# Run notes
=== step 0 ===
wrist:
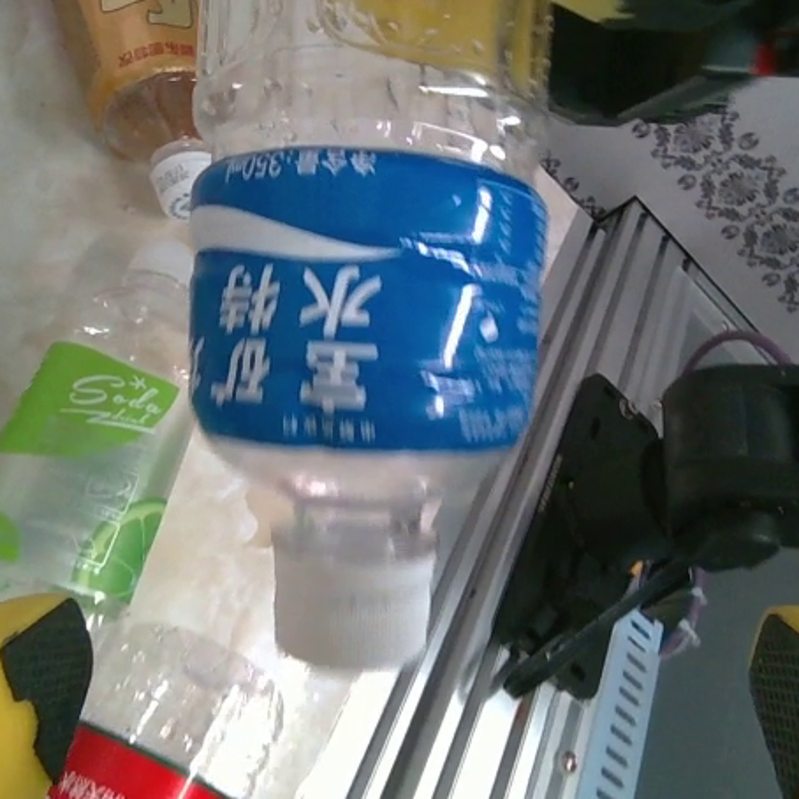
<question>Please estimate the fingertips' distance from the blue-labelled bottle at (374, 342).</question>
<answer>0.04 m</answer>
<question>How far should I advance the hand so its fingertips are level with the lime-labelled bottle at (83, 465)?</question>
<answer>0.11 m</answer>
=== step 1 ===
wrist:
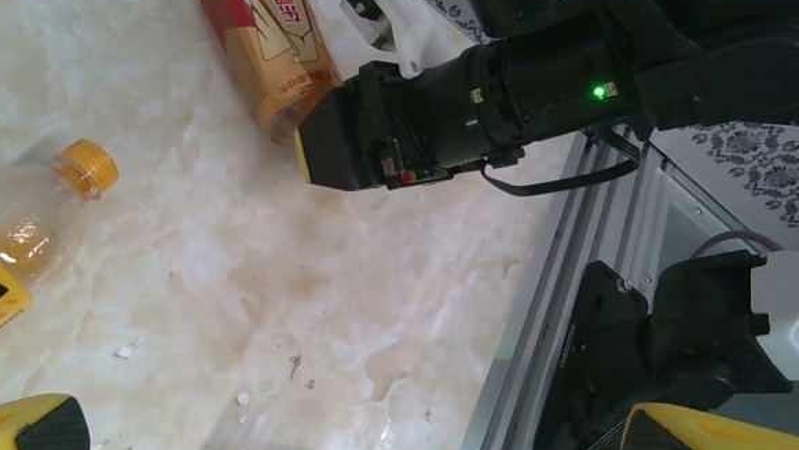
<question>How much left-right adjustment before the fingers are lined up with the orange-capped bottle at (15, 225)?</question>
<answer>Left by 0.17 m</answer>
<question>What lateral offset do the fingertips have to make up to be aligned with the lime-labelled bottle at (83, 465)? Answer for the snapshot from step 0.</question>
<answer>Left by 0.10 m</answer>
